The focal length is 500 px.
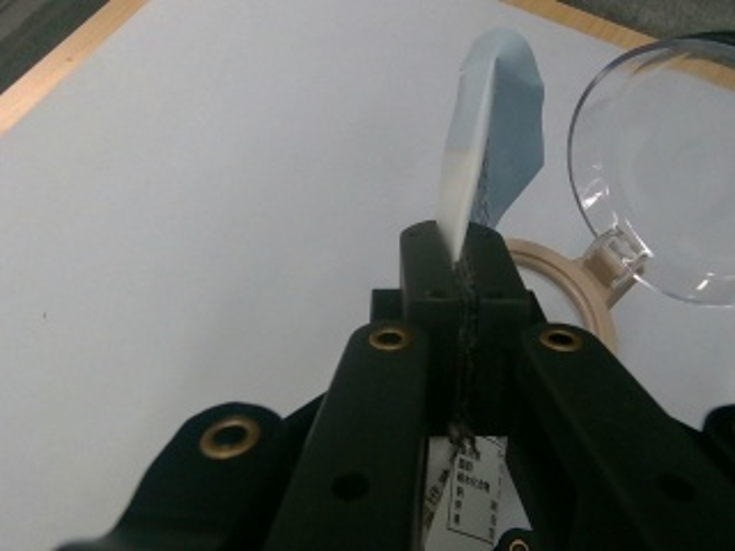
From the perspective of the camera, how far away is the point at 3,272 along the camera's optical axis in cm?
33.2

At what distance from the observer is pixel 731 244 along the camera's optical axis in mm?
136

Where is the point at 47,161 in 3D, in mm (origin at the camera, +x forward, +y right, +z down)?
(364, -220, -79)

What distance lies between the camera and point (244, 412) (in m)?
0.067

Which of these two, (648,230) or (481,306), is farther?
(648,230)

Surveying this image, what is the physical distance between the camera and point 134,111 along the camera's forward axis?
373 mm

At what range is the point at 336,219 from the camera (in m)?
0.316

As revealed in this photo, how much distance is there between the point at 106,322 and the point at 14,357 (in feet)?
0.178

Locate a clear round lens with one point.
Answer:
[720,173]

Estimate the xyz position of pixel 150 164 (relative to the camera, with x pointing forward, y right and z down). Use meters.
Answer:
(0.352, -0.146, -0.075)

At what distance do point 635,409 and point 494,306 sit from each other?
30 millimetres

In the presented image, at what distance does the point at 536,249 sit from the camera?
189 mm

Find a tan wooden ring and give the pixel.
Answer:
[568,276]

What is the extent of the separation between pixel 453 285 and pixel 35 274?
1.064 feet

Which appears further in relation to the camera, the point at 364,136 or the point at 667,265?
the point at 364,136

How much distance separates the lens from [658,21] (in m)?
1.155

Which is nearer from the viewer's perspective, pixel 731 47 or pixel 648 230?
pixel 731 47

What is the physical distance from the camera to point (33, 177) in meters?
0.360

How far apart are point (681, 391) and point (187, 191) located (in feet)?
1.049
